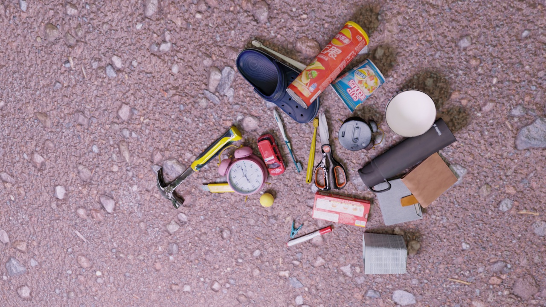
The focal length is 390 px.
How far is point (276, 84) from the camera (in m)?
0.934
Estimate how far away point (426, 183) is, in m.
1.000
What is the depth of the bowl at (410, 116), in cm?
95.2
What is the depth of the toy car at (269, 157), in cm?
107.7
